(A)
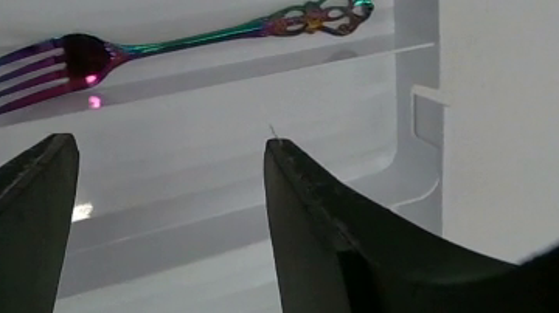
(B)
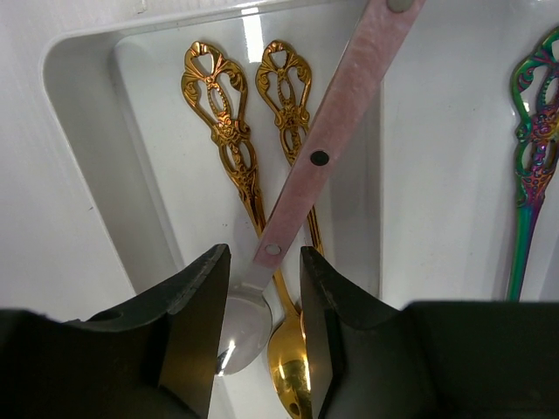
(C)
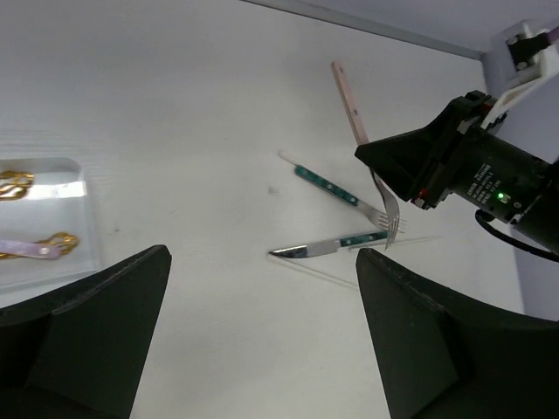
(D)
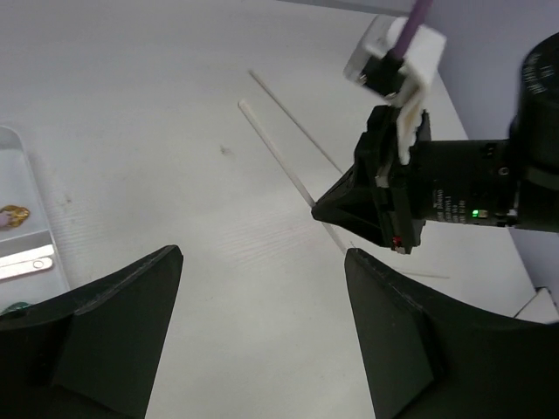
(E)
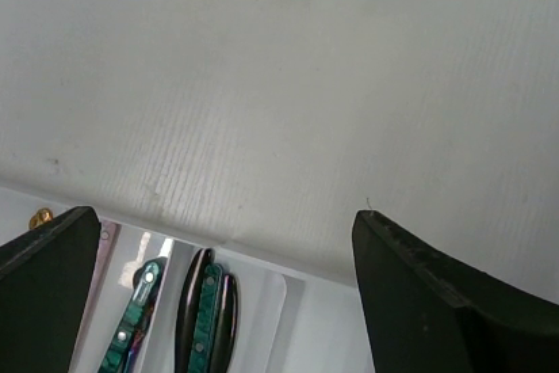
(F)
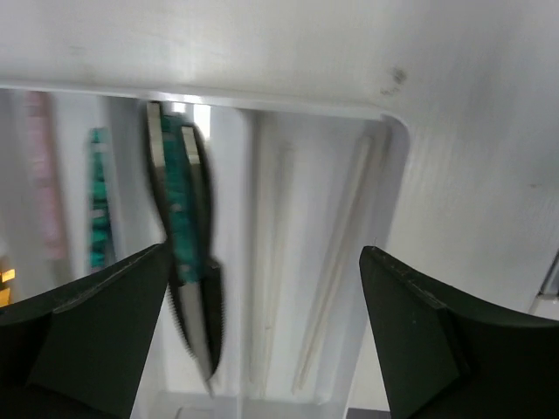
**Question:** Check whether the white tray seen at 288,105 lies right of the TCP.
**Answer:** yep

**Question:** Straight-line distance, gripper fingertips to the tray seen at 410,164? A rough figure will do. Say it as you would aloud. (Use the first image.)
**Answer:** twenty-three centimetres

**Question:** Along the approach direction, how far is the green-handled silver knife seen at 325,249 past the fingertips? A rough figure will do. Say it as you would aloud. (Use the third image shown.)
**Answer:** nineteen centimetres

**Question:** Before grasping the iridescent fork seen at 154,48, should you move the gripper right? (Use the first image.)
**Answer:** nope

